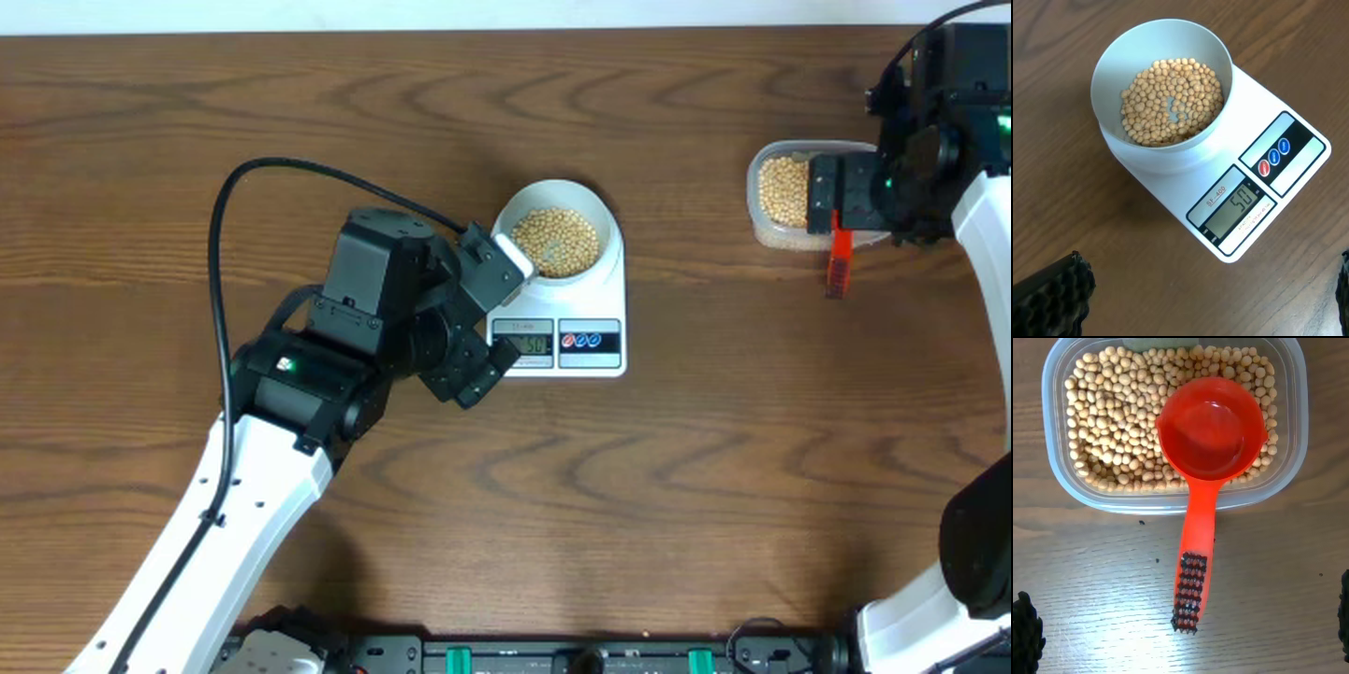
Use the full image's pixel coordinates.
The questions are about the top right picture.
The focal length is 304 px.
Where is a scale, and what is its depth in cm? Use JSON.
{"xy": [1256, 103], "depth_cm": 30.1}
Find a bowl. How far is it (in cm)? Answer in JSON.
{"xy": [1106, 70], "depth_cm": 27.0}
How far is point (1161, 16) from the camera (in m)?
0.37
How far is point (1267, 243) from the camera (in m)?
0.29
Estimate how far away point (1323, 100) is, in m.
0.32
